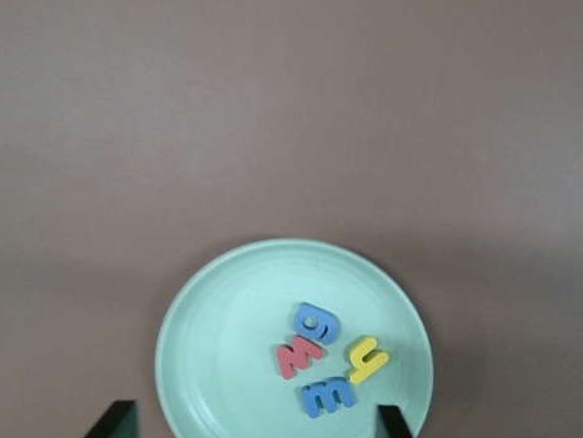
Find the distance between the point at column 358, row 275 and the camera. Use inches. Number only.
13.7

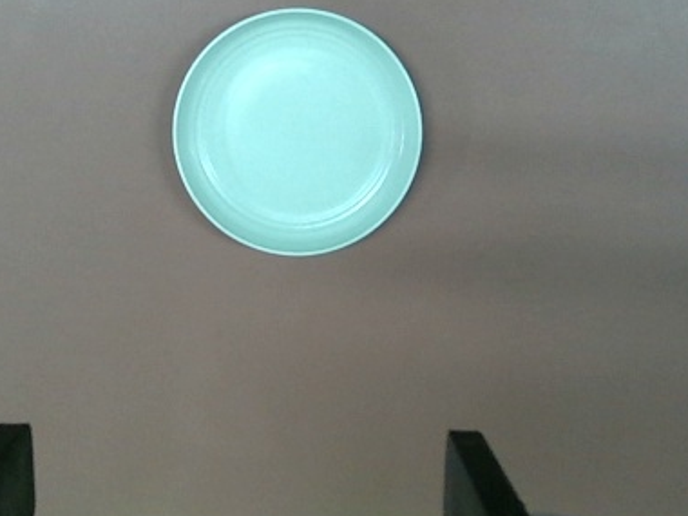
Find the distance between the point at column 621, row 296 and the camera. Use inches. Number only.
25.3

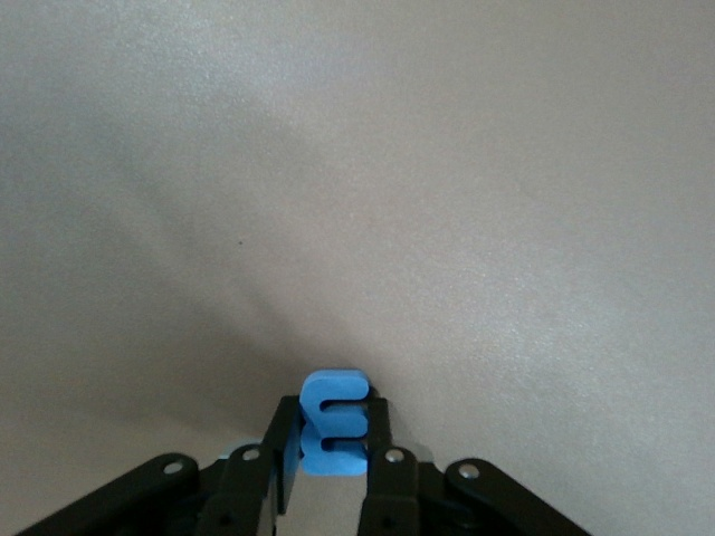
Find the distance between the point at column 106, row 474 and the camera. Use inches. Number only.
6.1

